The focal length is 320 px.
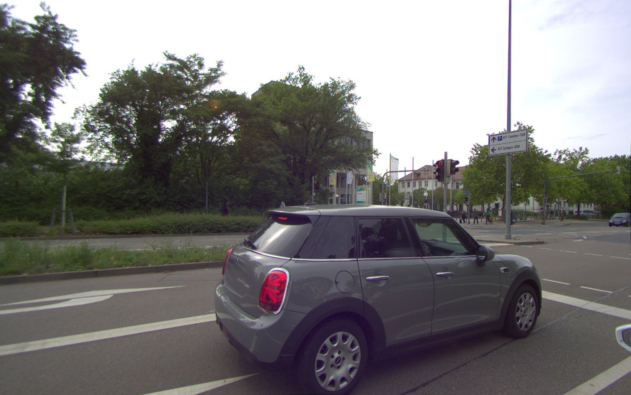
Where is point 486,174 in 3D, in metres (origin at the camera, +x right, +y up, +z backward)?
(21.42, 3.13, -41.07)

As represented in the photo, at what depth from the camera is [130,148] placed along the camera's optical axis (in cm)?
2221

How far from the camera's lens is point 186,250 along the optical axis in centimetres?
766

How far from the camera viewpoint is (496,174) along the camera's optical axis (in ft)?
139

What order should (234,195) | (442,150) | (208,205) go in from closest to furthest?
(442,150) < (208,205) < (234,195)

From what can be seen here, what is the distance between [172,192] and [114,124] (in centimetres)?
580

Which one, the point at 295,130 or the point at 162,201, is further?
the point at 295,130

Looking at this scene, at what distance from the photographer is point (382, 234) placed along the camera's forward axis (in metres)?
3.16

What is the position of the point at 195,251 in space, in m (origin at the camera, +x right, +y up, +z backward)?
(-2.91, -1.17, -7.70)

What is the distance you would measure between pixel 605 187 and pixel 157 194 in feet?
226

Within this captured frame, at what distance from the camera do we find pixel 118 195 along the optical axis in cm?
2194

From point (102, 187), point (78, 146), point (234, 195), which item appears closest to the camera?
point (78, 146)

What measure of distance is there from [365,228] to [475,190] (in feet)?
143

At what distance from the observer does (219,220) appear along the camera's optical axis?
17748 millimetres

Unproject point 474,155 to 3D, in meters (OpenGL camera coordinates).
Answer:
(21.40, 5.87, -44.19)

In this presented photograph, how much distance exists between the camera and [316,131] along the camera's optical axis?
1358 inches

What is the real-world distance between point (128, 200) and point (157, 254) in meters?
17.3

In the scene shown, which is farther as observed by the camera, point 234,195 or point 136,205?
point 234,195

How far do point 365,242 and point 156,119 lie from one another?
2587cm

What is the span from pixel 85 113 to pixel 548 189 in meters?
58.2

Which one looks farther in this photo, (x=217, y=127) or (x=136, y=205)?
(x=217, y=127)

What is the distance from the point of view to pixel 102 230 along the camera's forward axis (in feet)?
50.4

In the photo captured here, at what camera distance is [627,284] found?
20.3 ft
